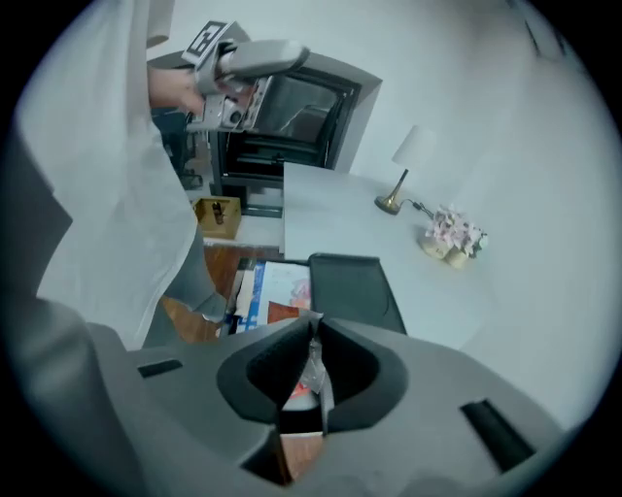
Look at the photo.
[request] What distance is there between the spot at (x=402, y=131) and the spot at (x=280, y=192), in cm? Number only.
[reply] 110.0
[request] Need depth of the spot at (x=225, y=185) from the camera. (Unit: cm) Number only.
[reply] 111.8
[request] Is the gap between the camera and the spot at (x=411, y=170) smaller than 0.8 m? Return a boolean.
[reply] true
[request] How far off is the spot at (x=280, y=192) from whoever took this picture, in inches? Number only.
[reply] 52.2
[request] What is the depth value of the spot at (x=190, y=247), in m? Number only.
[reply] 0.234
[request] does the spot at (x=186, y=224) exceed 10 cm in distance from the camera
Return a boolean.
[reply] true
